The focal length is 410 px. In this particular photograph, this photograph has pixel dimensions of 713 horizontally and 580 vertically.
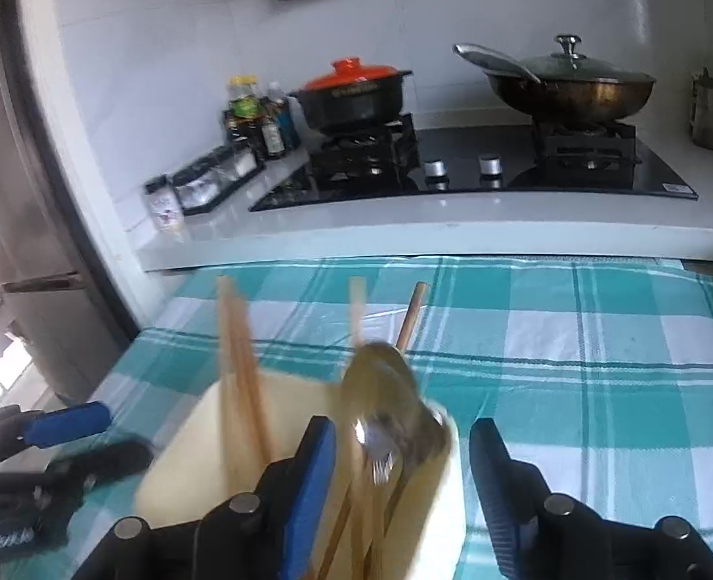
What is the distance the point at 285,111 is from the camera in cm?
100.8

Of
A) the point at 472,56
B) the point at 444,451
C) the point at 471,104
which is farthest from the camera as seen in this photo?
the point at 471,104

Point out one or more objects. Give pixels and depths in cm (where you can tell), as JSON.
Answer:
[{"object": "red-lidded pot", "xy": [352, 95], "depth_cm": 66.6}, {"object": "lidded wok", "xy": [571, 88], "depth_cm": 48.4}, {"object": "metal spoon", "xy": [381, 377]}, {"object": "black hob", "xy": [473, 174], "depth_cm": 60.3}, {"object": "cream utensil holder", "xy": [192, 456], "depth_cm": 20.9}, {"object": "fork", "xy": [379, 456]}]

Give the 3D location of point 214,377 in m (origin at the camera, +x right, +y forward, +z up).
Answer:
(-0.167, 0.441, -0.098)

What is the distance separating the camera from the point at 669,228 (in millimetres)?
390

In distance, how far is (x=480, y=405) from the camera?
326mm

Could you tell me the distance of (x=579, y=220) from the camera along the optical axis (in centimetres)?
44.0

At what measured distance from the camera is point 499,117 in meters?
0.895

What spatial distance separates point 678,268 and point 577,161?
265mm

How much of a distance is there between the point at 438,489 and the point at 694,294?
424mm

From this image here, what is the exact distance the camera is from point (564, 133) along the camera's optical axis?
1.927 feet

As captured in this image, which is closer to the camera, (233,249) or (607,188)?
(607,188)

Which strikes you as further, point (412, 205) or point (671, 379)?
point (412, 205)

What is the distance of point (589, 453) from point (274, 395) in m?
0.237

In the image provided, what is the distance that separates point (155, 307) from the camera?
787mm

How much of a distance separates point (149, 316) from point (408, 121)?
0.678 metres

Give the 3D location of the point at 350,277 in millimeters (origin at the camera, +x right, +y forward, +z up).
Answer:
(-8, 536, 16)

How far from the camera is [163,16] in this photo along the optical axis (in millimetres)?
699
